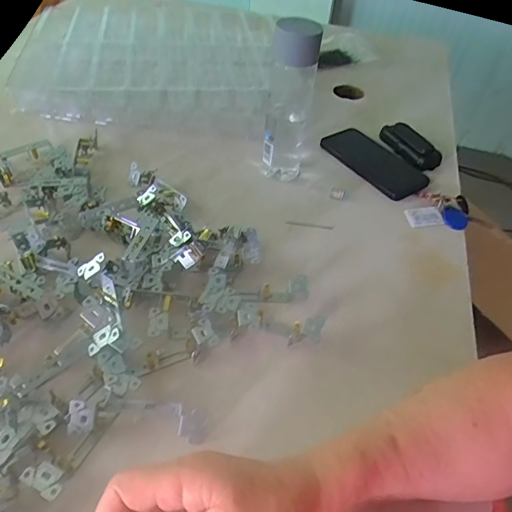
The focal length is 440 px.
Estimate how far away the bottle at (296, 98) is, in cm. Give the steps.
Edges: (300, 17), (276, 178)
Actual size: about 20.7 cm
Size in the image = sqrt((300 - 276)^2 + (178 - 17)^2) = 163 px
Distance from the camera = focal length * actual size / size in the image = 440 * 20.7 / 163 = 55.9 cm
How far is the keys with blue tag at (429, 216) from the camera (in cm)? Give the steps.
Edges: (404, 212), (470, 218)
Actual size: about 9.0 cm
Size in the image = sqrt((470 - 404)^2 + (218 - 212)^2) = 66 px
Distance from the camera = focal length * actual size / size in the image = 440 * 9.0 / 66 = 60.0 cm
